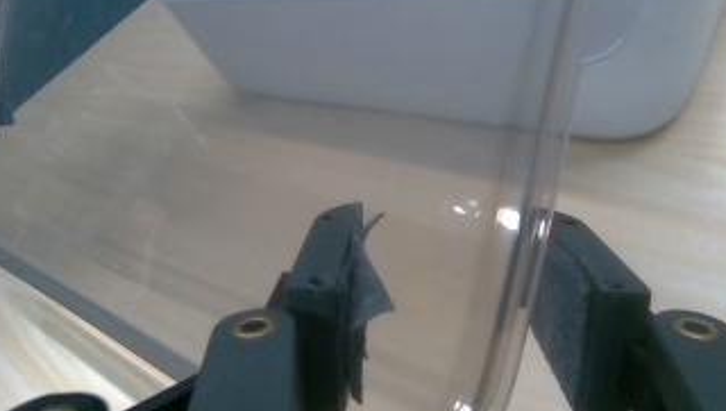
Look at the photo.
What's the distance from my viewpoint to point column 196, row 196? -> Approximately 27.2cm
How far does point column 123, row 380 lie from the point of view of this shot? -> Approximately 24.1cm
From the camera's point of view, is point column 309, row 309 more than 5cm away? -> Yes
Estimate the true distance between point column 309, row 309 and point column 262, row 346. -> Approximately 1.0cm
